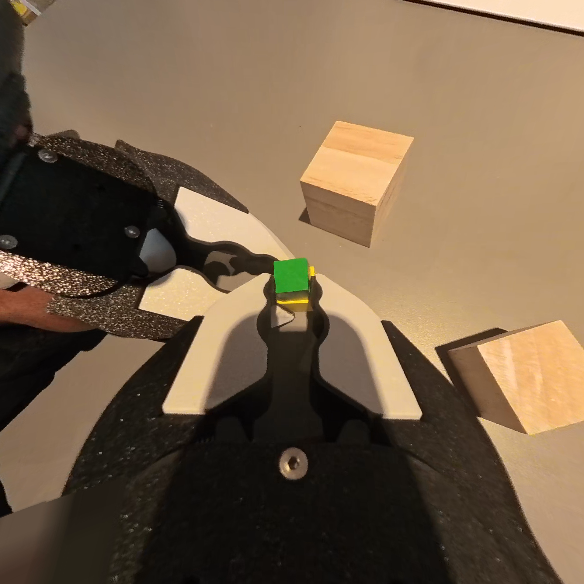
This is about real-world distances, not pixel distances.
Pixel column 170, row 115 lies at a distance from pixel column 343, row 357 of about 33.9 centimeters.
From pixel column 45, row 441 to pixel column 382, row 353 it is 26.8 centimeters.
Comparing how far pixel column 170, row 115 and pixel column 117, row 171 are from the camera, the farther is pixel column 170, row 115.
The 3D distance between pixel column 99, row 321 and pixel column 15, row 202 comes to 5.7 centimeters.
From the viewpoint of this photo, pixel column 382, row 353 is 7.7 centimeters away.
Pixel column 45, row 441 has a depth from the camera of 19.2 centimeters.
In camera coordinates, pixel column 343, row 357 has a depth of 7.6 centimeters.
